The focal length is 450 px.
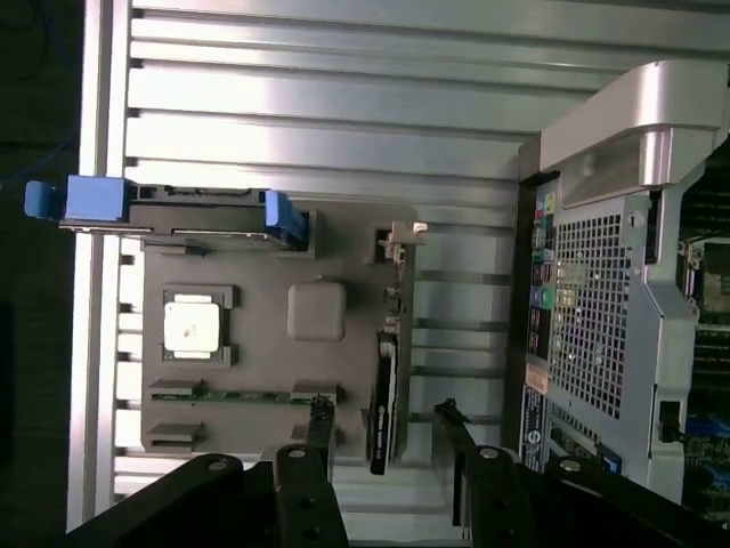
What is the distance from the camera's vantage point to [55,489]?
1.25 m

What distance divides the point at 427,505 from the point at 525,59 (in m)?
0.38

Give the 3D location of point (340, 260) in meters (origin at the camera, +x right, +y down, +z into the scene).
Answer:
(-0.019, -0.015, 0.366)

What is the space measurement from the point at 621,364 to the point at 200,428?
308mm

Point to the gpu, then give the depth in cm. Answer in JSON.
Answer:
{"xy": [384, 387], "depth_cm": 29.3}

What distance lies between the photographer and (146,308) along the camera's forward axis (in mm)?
361

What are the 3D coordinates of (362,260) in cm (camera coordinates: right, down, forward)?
(-0.2, -1.5, 36.6)

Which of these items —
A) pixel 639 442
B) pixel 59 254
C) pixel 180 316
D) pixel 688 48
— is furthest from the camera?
pixel 59 254

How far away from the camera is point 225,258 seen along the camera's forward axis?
14.22 inches

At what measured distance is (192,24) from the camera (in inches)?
14.36

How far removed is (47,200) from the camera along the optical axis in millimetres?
205

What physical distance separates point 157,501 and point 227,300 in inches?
11.02

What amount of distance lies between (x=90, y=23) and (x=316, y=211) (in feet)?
0.82

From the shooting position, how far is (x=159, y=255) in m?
0.36

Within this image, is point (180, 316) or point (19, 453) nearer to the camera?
point (180, 316)

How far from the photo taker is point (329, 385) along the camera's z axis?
36.8 centimetres

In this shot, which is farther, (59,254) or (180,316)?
(59,254)

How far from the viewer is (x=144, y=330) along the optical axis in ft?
1.19
